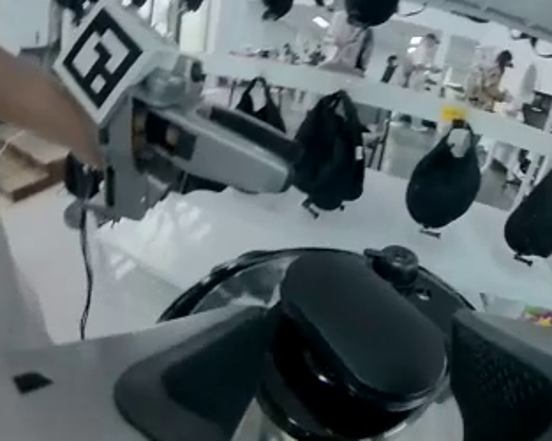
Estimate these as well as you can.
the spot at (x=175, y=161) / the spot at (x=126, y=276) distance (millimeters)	1367
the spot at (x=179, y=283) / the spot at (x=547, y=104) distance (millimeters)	2873
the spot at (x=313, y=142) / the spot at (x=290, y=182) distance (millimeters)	403
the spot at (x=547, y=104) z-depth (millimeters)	1316
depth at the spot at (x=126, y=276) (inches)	52
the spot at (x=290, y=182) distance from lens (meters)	0.18
